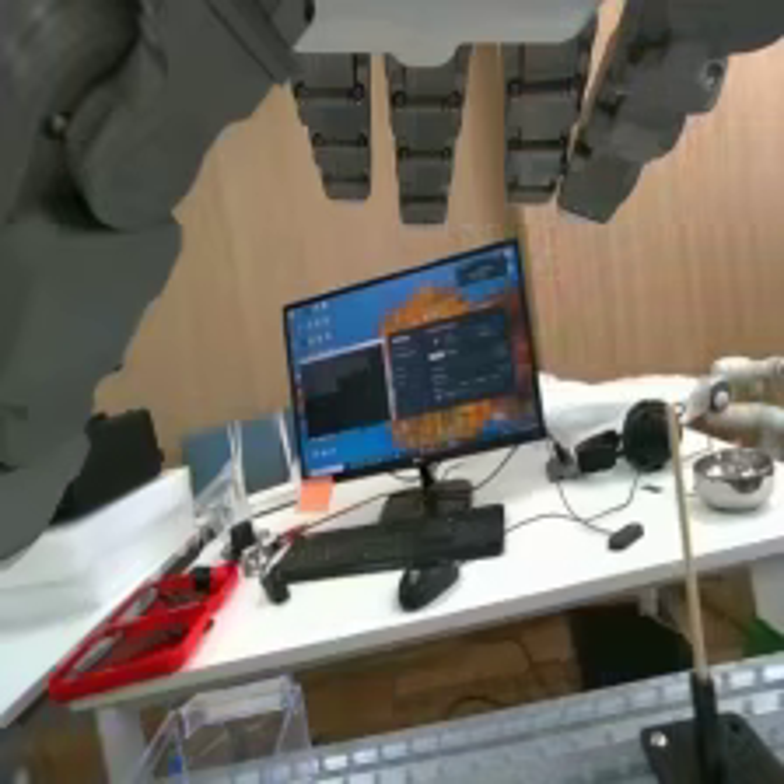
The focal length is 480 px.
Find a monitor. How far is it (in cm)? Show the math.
Position in the image: (432, 362)
Endpoints: (291, 390), (531, 339)
Apparent size = √((531 - 291)² + (390 - 339)²) = 245 px
Physical size ≈ 53.2 cm
Depth = focal length × physical size / apparent size = 480 × 53.2 / 245 = 104.2 cm
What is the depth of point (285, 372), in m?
2.783
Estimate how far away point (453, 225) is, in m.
2.696
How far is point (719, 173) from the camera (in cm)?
241.6
